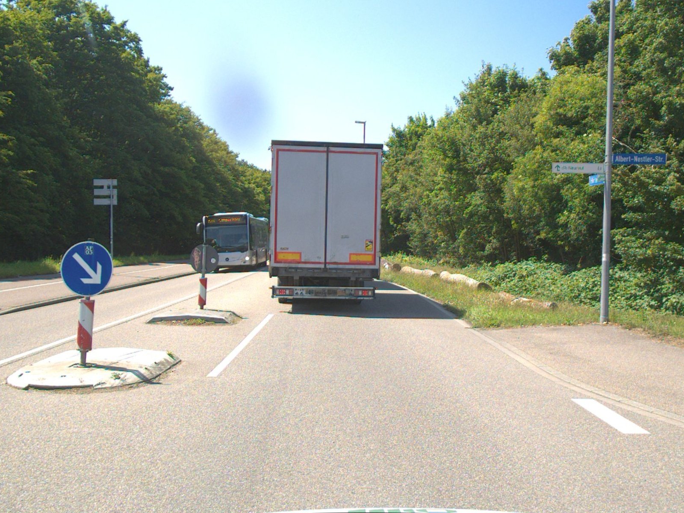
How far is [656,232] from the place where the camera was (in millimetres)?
17244

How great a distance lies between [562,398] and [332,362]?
10.5 feet

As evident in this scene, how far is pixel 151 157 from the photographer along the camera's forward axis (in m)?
57.8

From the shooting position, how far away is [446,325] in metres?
14.0

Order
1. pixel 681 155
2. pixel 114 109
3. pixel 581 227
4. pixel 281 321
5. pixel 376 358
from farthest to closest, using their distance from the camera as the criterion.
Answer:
1. pixel 114 109
2. pixel 581 227
3. pixel 681 155
4. pixel 281 321
5. pixel 376 358

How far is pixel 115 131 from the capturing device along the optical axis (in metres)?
54.6

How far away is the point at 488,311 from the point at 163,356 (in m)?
7.40

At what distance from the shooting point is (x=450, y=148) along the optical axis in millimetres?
38736

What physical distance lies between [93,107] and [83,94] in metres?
1.41

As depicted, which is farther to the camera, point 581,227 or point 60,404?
point 581,227

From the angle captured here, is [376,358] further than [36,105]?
No

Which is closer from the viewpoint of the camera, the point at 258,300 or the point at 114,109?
the point at 258,300

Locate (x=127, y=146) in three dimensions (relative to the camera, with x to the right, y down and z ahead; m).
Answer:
(-16.35, -8.00, 53.29)

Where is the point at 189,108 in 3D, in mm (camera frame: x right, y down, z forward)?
(-16255, -15003, 74088)

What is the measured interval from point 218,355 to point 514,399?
437 centimetres

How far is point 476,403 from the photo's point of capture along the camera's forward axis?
7016 millimetres

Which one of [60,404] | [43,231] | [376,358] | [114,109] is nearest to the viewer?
[60,404]

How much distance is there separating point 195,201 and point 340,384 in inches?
2284

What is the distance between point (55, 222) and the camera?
4440 cm

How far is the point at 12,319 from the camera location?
597 inches

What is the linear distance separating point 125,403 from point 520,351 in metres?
5.82

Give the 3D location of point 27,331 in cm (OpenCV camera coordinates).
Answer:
(-569, 130, 1271)

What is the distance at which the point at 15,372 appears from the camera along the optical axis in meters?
8.40
